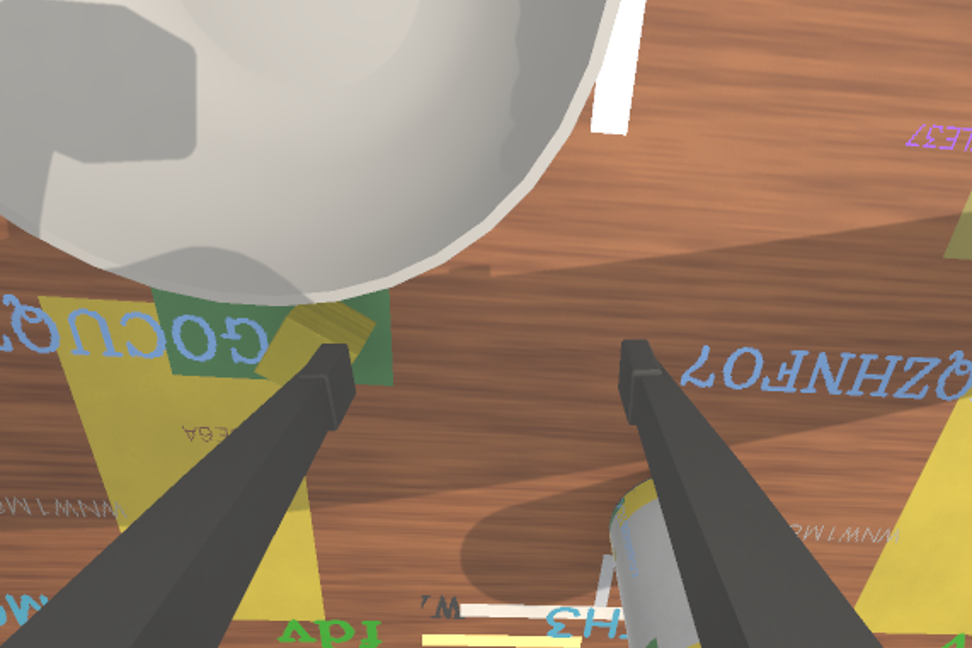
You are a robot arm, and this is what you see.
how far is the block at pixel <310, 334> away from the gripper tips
3.1 in
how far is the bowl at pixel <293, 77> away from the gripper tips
4.3 in
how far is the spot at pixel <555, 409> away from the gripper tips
3.9 in
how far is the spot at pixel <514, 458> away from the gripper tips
4.6 in
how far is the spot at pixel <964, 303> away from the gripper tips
7.7 in
